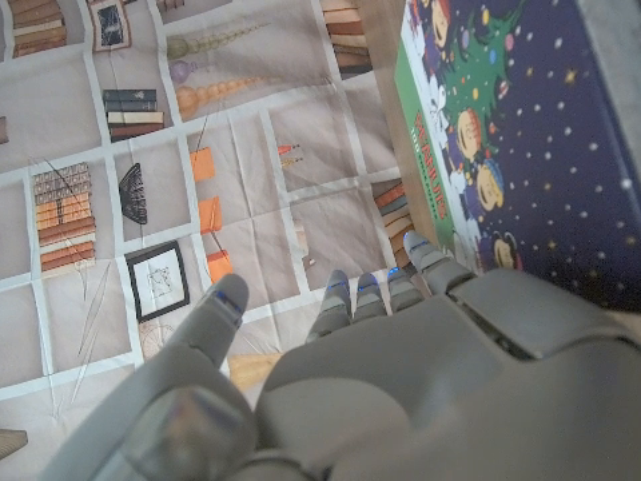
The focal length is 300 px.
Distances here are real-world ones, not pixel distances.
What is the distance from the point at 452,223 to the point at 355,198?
36.4 centimetres

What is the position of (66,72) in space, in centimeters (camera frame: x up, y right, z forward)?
(29.6, -48.2, 64.3)

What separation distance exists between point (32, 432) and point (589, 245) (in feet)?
2.526

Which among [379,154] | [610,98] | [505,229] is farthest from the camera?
[379,154]

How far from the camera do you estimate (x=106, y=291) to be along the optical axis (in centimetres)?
56.0

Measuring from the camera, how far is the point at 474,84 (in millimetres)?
109

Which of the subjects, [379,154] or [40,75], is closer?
[379,154]

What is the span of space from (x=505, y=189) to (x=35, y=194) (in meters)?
0.777

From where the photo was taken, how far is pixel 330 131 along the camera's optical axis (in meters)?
0.559

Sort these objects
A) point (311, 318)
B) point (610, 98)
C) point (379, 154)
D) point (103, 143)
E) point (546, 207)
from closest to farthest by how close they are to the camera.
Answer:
point (610, 98), point (546, 207), point (311, 318), point (379, 154), point (103, 143)

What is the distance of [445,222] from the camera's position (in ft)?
0.592

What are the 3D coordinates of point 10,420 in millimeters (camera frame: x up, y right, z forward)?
(-273, -505, 552)

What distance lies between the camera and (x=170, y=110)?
0.603m

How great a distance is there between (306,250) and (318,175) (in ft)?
0.429

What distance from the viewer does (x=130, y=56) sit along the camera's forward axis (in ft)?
2.070

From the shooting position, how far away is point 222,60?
606mm

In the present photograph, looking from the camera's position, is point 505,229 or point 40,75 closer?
point 505,229

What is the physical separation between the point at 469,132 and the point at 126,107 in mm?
677

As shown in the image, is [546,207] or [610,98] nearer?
[610,98]

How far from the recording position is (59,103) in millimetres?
636

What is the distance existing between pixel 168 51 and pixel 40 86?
25.1 cm

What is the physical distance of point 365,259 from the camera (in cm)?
49.4

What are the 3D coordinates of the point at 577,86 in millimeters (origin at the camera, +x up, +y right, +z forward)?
(33, 60, 64)
